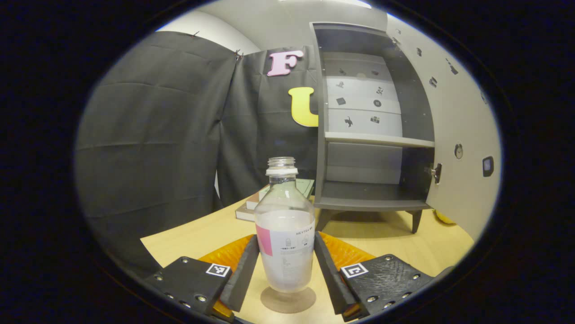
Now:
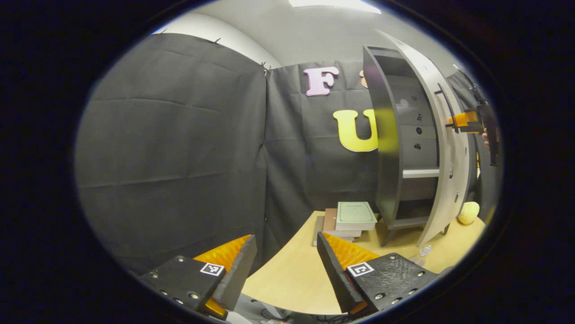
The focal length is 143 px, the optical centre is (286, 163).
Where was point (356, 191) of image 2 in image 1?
[307, 169]
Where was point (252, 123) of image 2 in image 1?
[213, 101]
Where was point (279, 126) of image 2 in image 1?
[237, 104]
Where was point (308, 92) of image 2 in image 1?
[269, 73]
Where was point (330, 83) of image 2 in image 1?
[292, 64]
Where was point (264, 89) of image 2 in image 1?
[232, 72]
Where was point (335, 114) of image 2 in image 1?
[290, 91]
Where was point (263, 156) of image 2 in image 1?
[218, 130]
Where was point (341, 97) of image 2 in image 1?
[300, 76]
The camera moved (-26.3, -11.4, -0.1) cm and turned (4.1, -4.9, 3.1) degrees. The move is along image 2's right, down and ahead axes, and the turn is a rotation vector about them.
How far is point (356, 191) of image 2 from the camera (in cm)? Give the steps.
In image 1: (307, 169)
Lens distortion: too large to triangulate
Estimated depth ~ 85.2 cm
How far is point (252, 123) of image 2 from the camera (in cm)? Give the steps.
In image 1: (213, 101)
Lens distortion: too large to triangulate
Estimated depth ~ 98.6 cm
